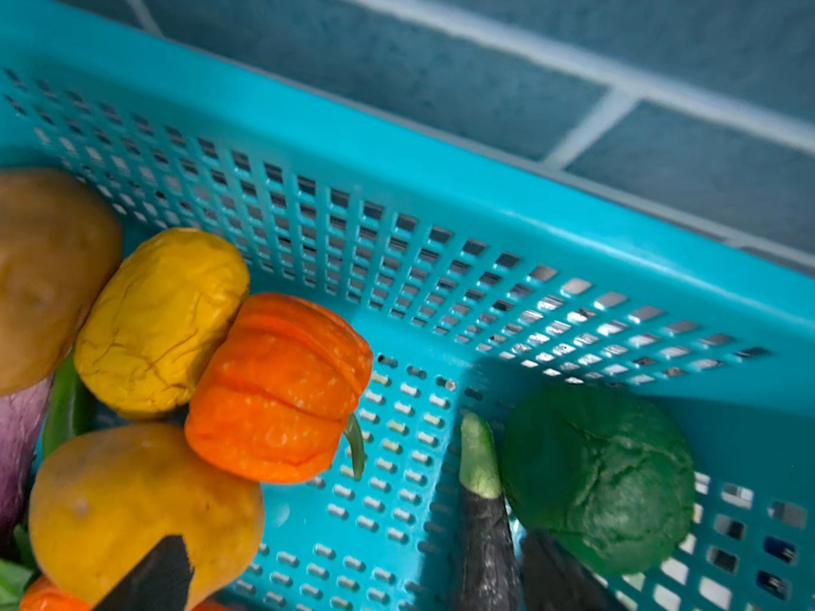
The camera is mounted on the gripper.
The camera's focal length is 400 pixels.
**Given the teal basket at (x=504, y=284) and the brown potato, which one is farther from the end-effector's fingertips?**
the brown potato

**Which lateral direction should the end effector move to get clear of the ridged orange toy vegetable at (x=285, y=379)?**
right

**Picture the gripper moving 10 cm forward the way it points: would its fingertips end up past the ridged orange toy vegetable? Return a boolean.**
true

